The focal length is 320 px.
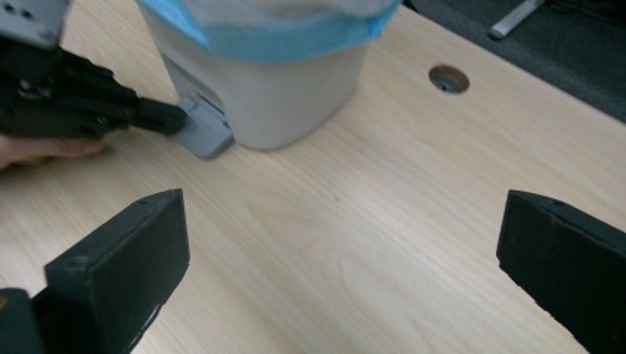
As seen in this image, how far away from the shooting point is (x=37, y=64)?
0.19 metres

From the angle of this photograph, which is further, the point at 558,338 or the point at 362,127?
the point at 362,127

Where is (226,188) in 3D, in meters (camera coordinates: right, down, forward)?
(-0.076, 0.010, 0.286)

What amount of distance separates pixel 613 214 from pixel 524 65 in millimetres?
1385

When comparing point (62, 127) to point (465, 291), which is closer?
point (62, 127)

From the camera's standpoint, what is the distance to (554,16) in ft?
5.30

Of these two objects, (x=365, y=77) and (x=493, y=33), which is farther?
(x=493, y=33)

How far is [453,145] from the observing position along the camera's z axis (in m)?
0.33

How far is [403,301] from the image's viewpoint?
0.25m

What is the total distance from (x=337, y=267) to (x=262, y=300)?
0.06 m

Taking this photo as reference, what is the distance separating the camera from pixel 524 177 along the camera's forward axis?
1.045 feet

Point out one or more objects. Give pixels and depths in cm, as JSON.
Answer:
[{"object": "pedal", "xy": [205, 132], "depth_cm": 29.8}]

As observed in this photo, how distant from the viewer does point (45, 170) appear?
280mm

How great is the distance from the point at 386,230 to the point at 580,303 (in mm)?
213

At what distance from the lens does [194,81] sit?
280 millimetres

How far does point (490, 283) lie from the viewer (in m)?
0.26

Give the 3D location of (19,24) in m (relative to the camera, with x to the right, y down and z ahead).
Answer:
(-0.157, -0.082, 0.172)

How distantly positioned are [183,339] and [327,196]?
0.16 m
